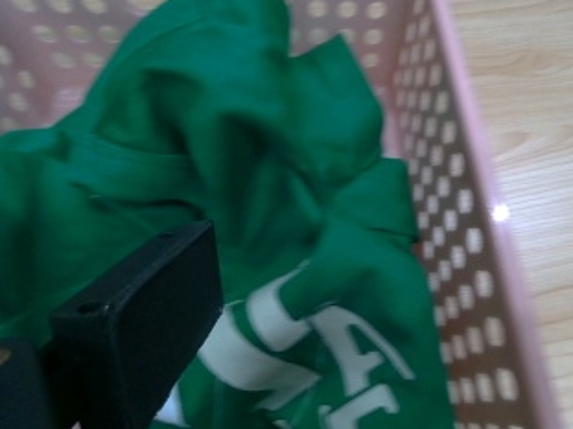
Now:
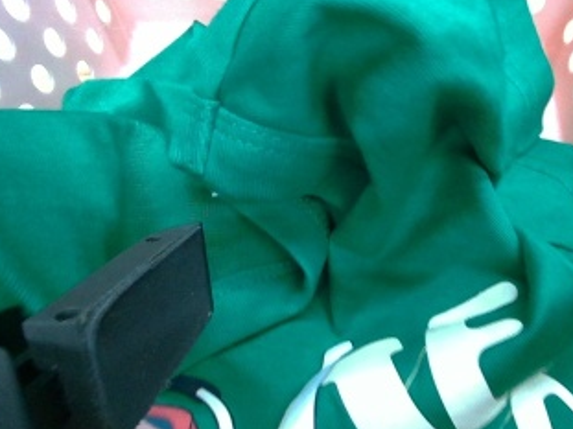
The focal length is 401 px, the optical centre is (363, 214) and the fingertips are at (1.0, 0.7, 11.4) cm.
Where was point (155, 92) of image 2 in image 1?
[66, 137]
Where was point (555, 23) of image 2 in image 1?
[388, 72]
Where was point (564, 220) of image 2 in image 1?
[388, 211]
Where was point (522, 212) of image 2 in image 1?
[360, 207]
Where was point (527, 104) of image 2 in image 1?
[358, 131]
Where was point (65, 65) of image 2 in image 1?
out of view
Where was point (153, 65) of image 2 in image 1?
[70, 118]
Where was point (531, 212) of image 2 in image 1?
[366, 207]
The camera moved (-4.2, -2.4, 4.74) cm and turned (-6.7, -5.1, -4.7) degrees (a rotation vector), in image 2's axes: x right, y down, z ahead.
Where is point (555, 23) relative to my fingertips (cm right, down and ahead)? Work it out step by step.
Same point in image 1: (388, 72)
Lens distortion: small
With the camera's turn undone = (388, 72) rotated by (6.7, 5.1, 4.7) degrees = (441, 19)
Parallax in x = 441 − 555 = -114 px
Pixels from centre = 441 − 363 = 78 px
Depth = (focal length × move right − pixels from centre × move ahead) / parallax = (401 × (-4.2) − 78 × 4.74) / (-114) = (-1684.2 − 369.72) / (-114) = -2053.92 / (-114) = 18.0 cm
Right of the camera ≈ 8.7 cm
Down from the camera ≈ -8.7 cm
Offset = (right, down, depth) − fingertips = (8.7, -8.7, 18.0) − (1.0, 0.7, 11.4) = (7.7, -9.4, 6.6) cm
Between the fingers? no
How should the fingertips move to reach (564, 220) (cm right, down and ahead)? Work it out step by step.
Same point in image 1: (388, 211)
Lens distortion: small
With the camera's turn undone = (388, 211) rotated by (6.7, 5.1, 4.7) degrees = (427, 167)
Parallax in x = 427 − 564 = -137 px
Pixels from centre = 427 − 363 = 64 px
Depth = (focal length × move right − pixels from centre × move ahead) / parallax = (401 × (-4.2) − 64 × 4.74) / (-137) = (-1684.2 − 303.36) / (-137) = -1987.56 / (-137) = 14.5 cm
Right of the camera = (x − centre x) × depth / focal length = (564 − 363) × 14.5 / 401 = 7.3 cm
Down from the camera = (y − centre y) × depth / focal length = (220 − 214) × 14.5 / 401 = 0.2 cm
Offset = (right, down, depth) − fingertips = (7.3, 0.2, 14.5) − (1.0, 0.7, 11.4) = (6.3, -0.5, 3.1) cm
Between the fingers? no
